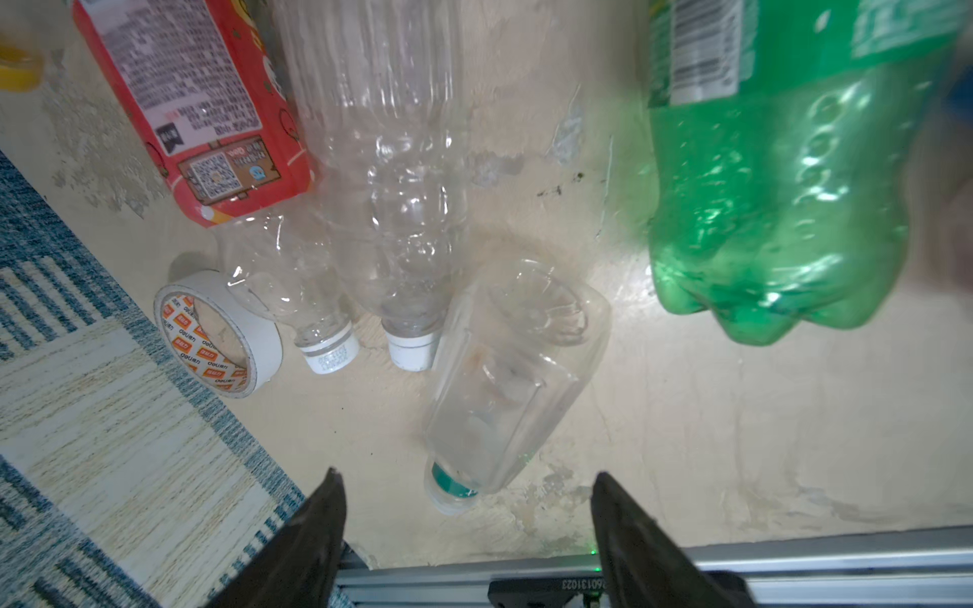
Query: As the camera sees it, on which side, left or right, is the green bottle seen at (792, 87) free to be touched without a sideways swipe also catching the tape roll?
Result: Right
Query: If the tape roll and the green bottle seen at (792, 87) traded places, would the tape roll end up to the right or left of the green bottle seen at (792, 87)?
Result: Right
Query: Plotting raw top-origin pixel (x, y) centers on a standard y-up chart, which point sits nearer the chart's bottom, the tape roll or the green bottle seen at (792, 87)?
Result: The green bottle
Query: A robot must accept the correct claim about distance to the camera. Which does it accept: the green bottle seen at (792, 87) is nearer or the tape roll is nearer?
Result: The green bottle is nearer
